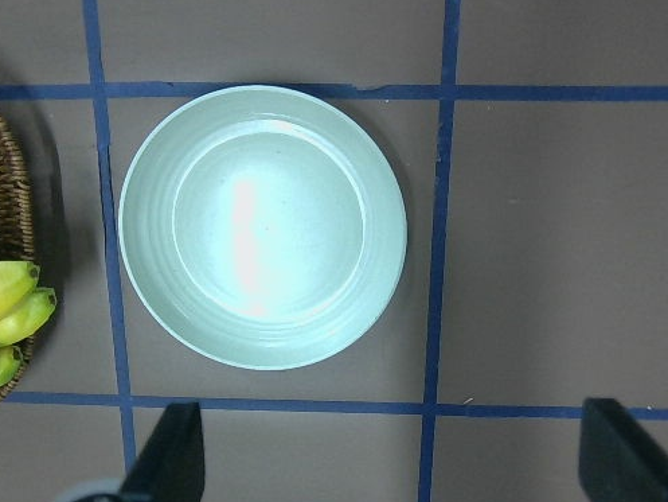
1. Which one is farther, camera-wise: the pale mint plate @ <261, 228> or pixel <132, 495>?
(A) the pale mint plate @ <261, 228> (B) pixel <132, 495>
(A)
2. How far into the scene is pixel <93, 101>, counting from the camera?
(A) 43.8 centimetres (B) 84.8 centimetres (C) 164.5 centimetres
(A)
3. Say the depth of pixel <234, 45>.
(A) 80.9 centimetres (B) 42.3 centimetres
(B)
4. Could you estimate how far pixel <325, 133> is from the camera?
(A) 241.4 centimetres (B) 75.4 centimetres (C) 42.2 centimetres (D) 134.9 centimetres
(C)
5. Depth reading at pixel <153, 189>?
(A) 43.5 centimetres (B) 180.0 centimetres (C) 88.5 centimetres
(A)
